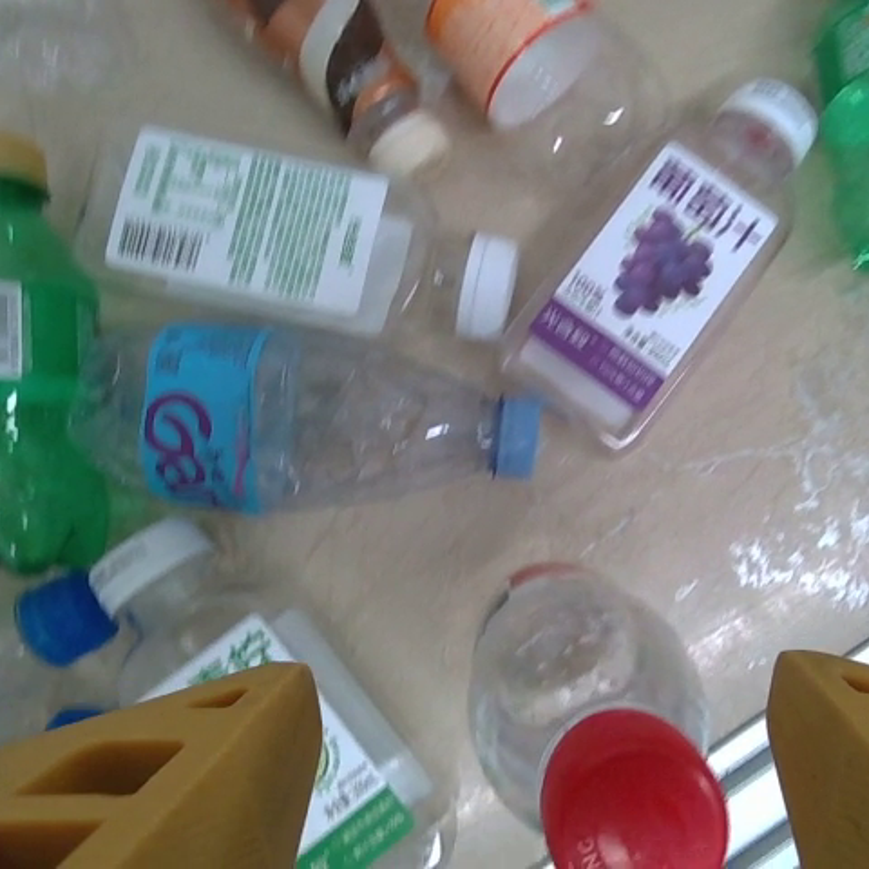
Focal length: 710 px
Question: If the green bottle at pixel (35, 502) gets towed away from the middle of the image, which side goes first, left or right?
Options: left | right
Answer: left

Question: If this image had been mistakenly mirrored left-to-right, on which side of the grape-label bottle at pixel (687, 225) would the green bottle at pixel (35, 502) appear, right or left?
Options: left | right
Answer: right

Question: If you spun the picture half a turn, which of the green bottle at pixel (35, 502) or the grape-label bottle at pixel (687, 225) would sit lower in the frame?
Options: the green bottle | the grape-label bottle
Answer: the grape-label bottle

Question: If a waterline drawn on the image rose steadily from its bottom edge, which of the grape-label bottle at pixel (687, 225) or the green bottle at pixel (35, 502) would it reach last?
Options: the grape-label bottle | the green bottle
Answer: the grape-label bottle

